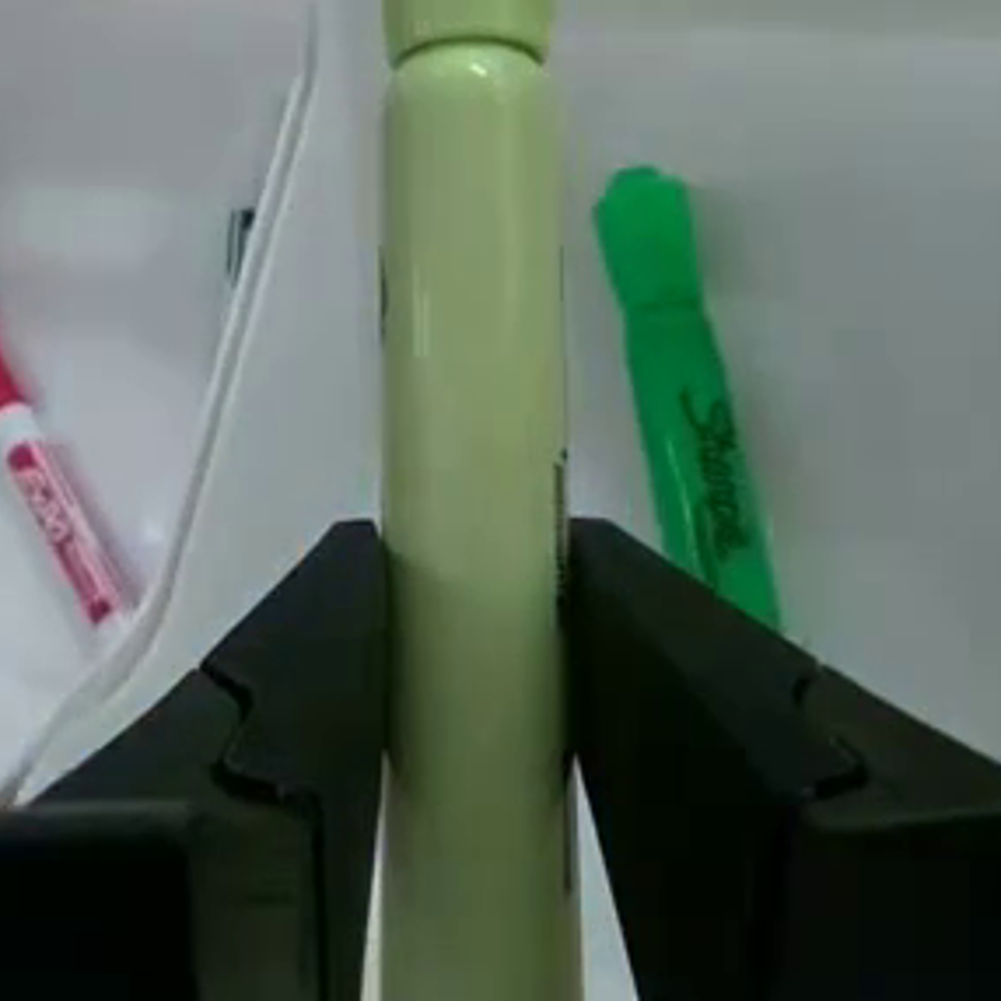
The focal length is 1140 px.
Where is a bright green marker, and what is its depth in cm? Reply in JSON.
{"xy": [677, 453], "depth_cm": 19.2}
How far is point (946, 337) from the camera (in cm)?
19.6
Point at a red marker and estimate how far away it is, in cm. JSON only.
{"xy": [22, 456], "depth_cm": 26.9}
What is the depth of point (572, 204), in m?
0.232
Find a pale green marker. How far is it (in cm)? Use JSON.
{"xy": [467, 407], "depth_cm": 9.5}
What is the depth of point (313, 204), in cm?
20.6
